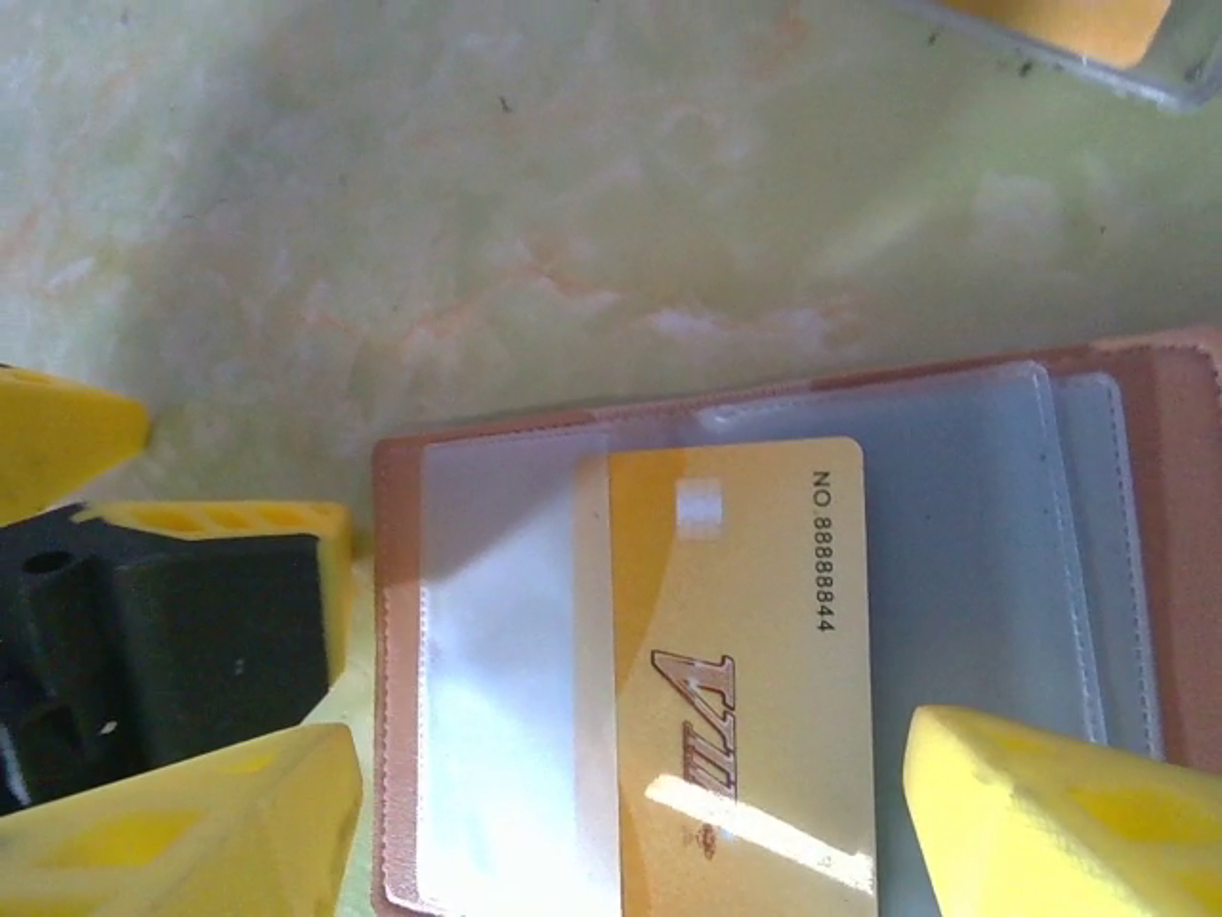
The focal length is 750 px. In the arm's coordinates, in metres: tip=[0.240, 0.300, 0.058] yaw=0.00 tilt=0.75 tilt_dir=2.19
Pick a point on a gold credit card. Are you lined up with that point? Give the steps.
Gold credit card: pixel (736, 583)
Spot straight below the gripper: (729, 706)
Error right in the image ~ 0.002 m
Error up in the image ~ 0.020 m
Image right, in the arm's axes = (cos(yaw), sin(yaw)) = (cos(0.00), sin(0.00)) = (1.000, 0.000)
Image up, in the arm's axes = (-sin(yaw), cos(yaw)) = (0.000, 1.000)
Move = error right * image right + error up * image up = 0.002 * (1.000, 0.000) + 0.020 * (0.000, 1.000) = (0.002, 0.020) m
Goal = tip + move = (0.240, 0.300) + (0.002, 0.020) = (0.242, 0.320) m
Length of the move = sqrt(0.002**2 + 0.020**2) = 0.02010 m
Lined up (within 0.02 m)? 0.02010 >= 0.02, so no
